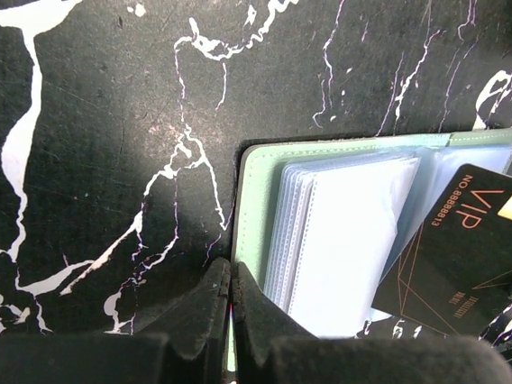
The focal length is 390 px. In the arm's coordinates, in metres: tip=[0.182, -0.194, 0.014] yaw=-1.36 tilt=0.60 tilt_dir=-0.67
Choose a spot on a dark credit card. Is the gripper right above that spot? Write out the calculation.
Dark credit card: pixel (501, 225)
Where the gripper would land: (227, 264)
Gap right in the image ≈ 0.099 m
Gap up in the image ≈ 0.013 m
Image right, in the arm's axes = (cos(yaw), sin(yaw)) = (cos(-1.36), sin(-1.36)) = (0.209, -0.978)
Image up, in the arm's axes = (-sin(yaw), cos(yaw)) = (0.978, 0.209)
Move = gap right * image right + gap up * image up = 0.099 * (0.209, -0.978) + 0.013 * (0.978, 0.209) = (0.033, -0.094) m
Goal = tip + move = (0.182, -0.194) + (0.033, -0.094) = (0.215, -0.288) m
Length of the move = sqrt(0.033^2 + (-0.094)^2) = 0.100 m
Lined up (within 0.02 m)? 0.100 >= 0.02, so no
